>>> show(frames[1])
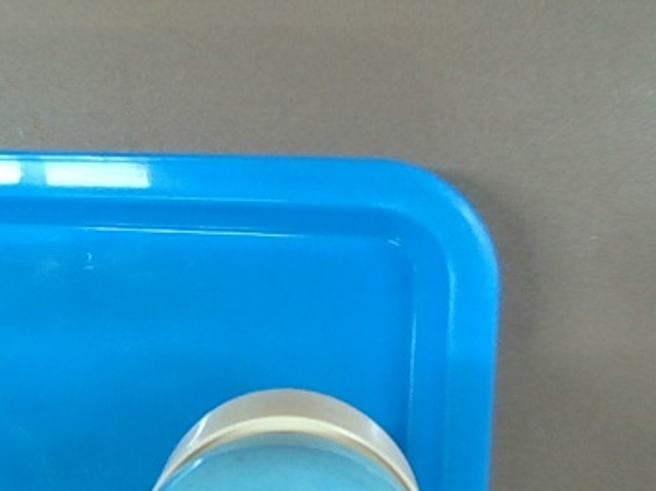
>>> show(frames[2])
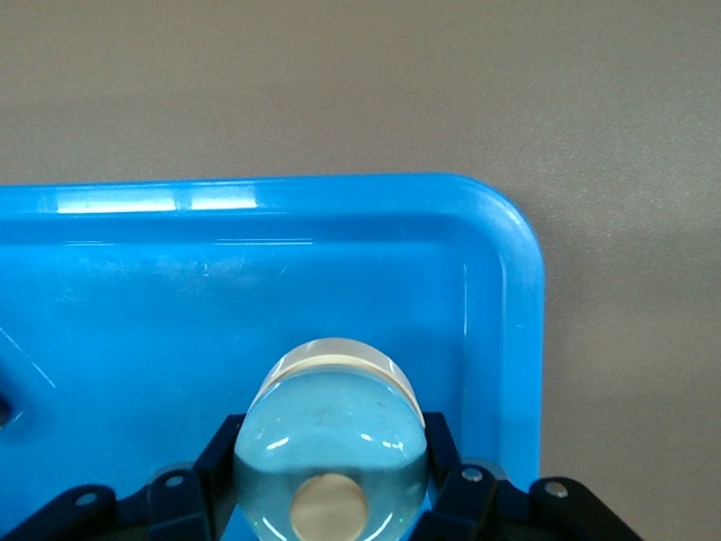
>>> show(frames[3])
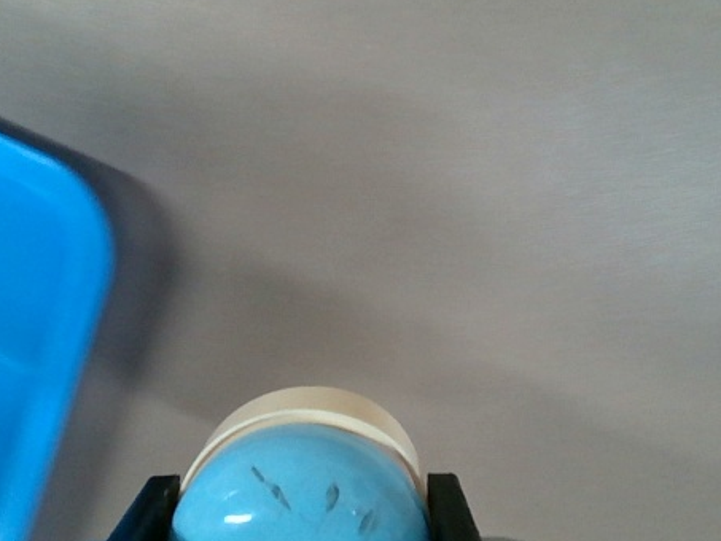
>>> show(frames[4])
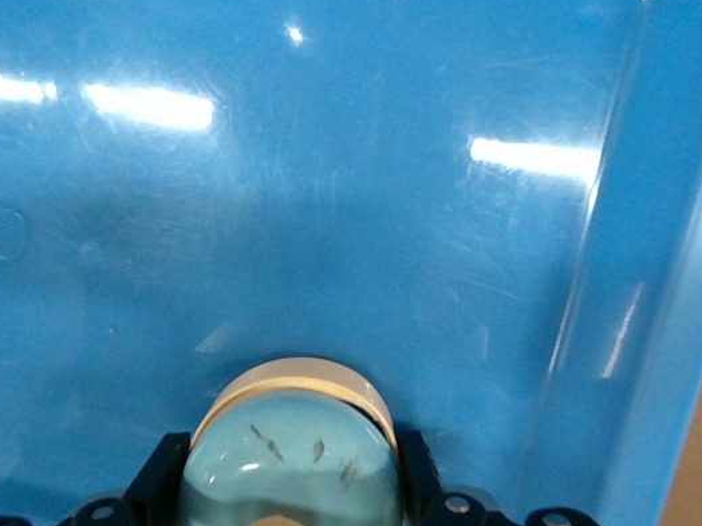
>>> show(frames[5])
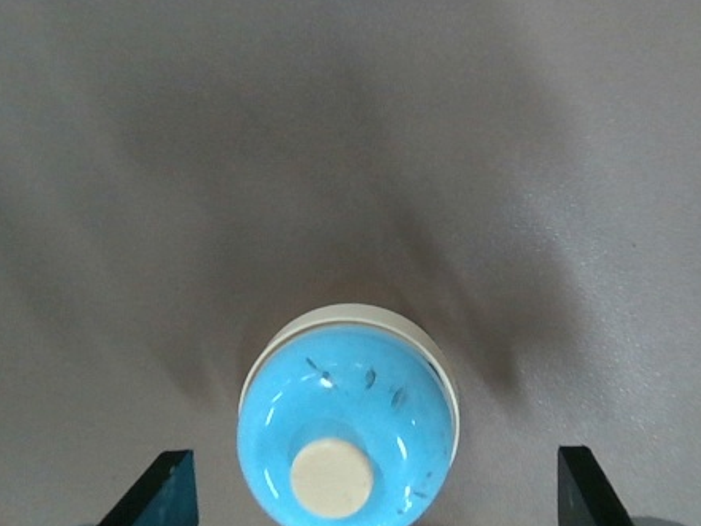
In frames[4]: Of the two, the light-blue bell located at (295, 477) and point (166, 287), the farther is point (166, 287).
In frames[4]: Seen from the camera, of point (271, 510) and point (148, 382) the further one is point (148, 382).
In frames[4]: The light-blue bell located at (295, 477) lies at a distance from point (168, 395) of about 2.6 inches.
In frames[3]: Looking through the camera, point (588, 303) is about 9.4 inches away.
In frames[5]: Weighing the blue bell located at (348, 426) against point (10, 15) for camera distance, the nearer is the blue bell located at (348, 426).
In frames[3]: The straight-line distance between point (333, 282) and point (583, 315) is 3.9 inches.
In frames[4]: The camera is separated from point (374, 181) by 5.9 inches.
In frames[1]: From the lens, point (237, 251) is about 9.5 inches away.
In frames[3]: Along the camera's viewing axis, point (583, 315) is 9.4 inches out.
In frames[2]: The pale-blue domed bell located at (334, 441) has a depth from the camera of 4.4 inches.
